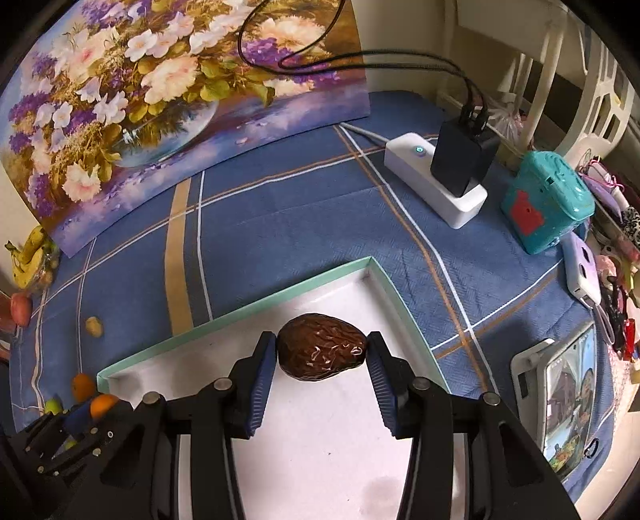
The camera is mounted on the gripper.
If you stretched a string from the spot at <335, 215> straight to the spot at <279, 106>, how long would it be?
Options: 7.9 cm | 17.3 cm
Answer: 17.3 cm
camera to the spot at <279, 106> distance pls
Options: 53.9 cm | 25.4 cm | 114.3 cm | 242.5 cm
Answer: 25.4 cm
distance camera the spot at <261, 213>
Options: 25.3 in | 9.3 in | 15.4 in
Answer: 9.3 in
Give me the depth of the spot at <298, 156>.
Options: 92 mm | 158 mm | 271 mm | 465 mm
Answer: 271 mm
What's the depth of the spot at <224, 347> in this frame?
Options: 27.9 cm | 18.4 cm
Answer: 18.4 cm
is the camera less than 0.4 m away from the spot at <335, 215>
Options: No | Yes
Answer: Yes
